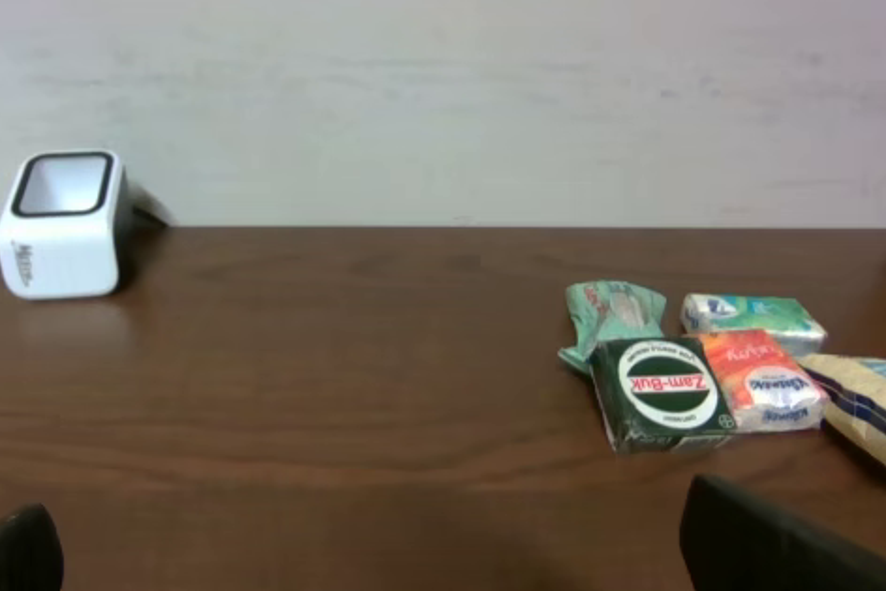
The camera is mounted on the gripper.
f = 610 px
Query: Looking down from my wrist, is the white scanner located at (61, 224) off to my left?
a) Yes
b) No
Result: a)
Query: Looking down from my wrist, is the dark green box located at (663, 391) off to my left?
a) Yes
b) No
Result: b)
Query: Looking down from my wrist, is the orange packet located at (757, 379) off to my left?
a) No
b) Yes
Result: a)
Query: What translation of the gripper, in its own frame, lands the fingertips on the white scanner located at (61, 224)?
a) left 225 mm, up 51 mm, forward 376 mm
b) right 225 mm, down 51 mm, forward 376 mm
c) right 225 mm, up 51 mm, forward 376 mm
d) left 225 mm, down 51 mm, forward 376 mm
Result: d)
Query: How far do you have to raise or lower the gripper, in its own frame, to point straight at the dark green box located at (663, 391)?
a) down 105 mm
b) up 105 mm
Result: a)
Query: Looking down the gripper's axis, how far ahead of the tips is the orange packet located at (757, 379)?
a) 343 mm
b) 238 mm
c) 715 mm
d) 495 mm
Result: b)
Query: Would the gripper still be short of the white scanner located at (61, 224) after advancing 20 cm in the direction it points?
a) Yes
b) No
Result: a)
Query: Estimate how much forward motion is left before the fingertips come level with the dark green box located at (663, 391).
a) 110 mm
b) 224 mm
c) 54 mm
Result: b)
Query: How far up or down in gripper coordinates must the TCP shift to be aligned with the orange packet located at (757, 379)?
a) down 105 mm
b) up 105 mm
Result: a)
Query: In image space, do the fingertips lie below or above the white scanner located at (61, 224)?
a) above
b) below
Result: b)
